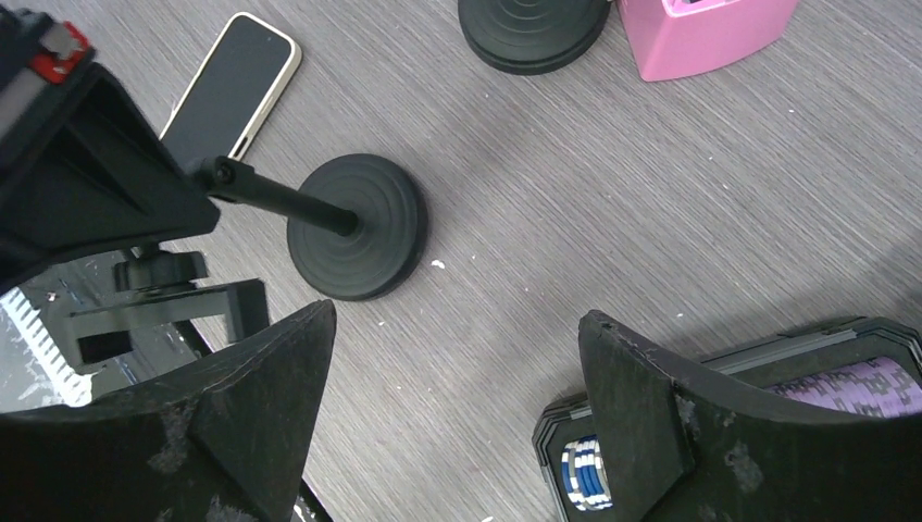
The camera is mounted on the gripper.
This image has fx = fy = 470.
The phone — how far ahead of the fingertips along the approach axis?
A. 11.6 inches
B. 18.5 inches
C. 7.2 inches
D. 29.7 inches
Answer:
A. 11.6 inches
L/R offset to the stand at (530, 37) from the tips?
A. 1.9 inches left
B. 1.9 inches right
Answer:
B. 1.9 inches right
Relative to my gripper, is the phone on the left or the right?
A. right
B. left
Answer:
B. left
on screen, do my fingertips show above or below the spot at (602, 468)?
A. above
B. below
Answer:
A. above
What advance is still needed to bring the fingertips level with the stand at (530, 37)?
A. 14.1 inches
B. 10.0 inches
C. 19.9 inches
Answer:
B. 10.0 inches
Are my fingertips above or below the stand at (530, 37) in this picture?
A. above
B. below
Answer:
B. below
